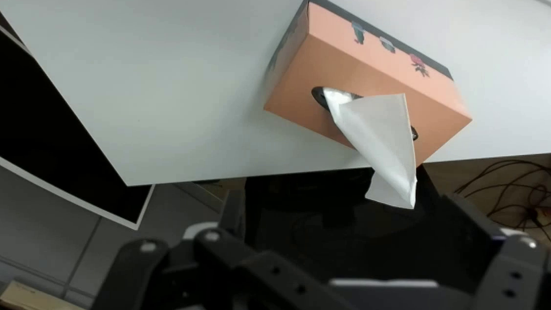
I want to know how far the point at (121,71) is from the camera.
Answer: Maybe 571mm.
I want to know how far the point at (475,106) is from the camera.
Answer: Maybe 573mm.
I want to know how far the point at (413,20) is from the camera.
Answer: Maybe 485mm.
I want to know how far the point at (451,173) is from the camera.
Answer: Maybe 1694mm.
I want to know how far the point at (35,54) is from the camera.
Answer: Maybe 564mm.
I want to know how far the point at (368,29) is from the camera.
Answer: Maybe 470mm.
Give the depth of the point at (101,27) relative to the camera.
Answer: Somewhere near 522mm.
